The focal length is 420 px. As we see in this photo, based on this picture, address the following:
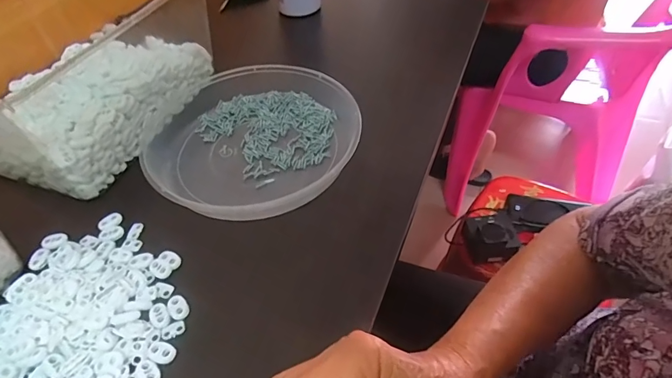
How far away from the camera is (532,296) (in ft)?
0.986

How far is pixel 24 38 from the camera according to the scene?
2.044 ft

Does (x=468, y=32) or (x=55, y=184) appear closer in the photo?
(x=55, y=184)

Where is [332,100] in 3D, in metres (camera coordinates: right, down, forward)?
(-0.004, -0.109, 0.511)

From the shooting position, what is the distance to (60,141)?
40.2 cm

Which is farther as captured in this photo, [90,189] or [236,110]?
[236,110]

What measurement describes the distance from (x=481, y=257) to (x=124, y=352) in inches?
22.35

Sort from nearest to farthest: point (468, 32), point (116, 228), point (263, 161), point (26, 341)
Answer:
point (26, 341) < point (116, 228) < point (263, 161) < point (468, 32)

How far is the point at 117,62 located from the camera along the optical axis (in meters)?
0.486

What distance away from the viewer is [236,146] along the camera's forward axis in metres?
0.488

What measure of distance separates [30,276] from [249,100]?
0.306 m

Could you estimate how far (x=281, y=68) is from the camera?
533 millimetres

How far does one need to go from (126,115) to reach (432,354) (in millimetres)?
389

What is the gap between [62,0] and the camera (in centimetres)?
64.3

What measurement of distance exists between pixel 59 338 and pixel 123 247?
0.311 feet

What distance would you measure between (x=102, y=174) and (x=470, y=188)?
3.919 ft

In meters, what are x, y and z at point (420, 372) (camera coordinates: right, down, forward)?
(0.046, 0.101, 0.228)

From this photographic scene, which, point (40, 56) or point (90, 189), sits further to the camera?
point (40, 56)

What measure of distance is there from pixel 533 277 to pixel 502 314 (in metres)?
0.049

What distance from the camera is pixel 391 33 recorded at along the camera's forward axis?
0.841 m

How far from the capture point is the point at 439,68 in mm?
909

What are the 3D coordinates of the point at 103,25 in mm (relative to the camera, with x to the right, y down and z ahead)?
(-395, -279, 709)

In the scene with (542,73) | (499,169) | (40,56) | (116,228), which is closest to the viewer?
(116,228)
